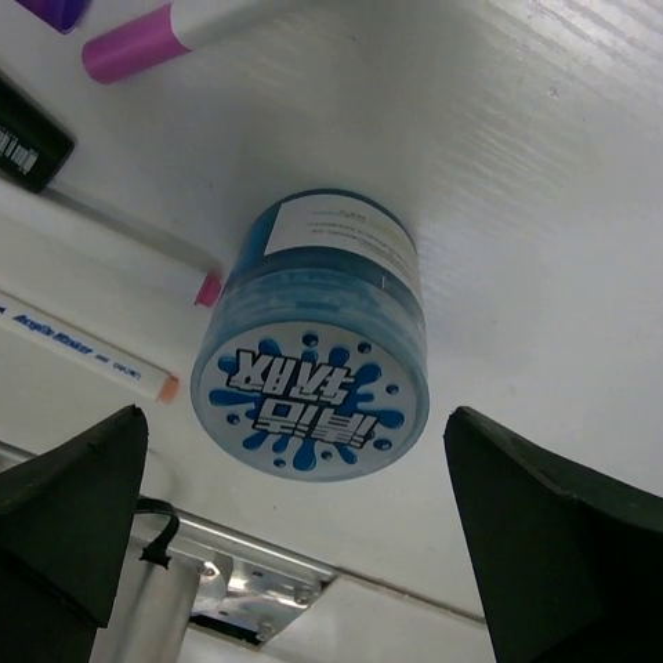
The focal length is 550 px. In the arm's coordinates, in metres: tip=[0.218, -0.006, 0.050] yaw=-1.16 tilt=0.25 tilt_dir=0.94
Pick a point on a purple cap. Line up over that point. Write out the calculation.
Purple cap: at (144, 42)
Where the gripper would land: (295, 417)
Gap right in the picture ≈ -0.049 m
Gap up in the picture ≈ 0.082 m
Picture right, in the arm's axes = (cos(yaw), sin(yaw)) = (cos(-1.16), sin(-1.16)) = (0.399, -0.917)
Picture up, in the arm's axes = (-sin(yaw), cos(yaw)) = (0.917, 0.399)
Move = gap right · picture right + gap up · picture up = -0.049 · (0.399, -0.917) + 0.082 · (0.917, 0.399) = (0.056, 0.078) m
Goal = tip + move = (0.218, -0.006) + (0.056, 0.078) = (0.274, 0.072) m
Length of the move = √(0.056² + 0.078²) = 0.096 m
Lined up already (within 0.02 m)? 0.096 ≥ 0.02, so no
